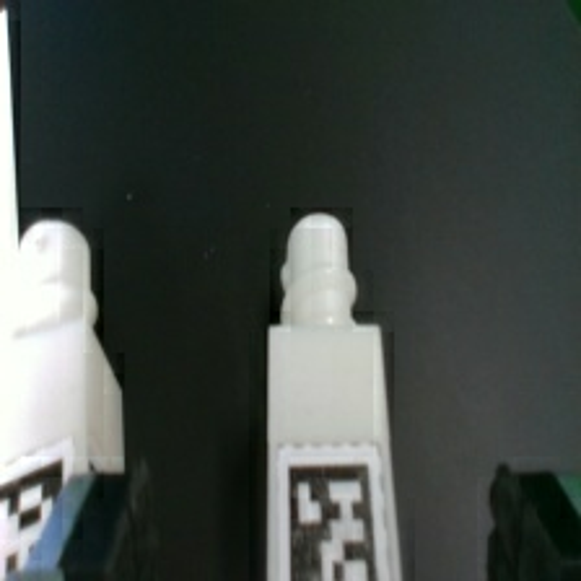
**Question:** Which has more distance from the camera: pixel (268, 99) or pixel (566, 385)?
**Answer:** Pixel (268, 99) lies farther out.

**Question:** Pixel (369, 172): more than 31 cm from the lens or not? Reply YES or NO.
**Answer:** NO

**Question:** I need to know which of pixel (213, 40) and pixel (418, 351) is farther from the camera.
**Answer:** That would be pixel (213, 40).

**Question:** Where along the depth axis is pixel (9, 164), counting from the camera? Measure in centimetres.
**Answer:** I'd say 16.0 cm.

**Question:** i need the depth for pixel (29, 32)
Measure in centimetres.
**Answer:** Roughly 18.3 cm.

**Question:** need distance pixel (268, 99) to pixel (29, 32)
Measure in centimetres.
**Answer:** It's about 10.9 cm.

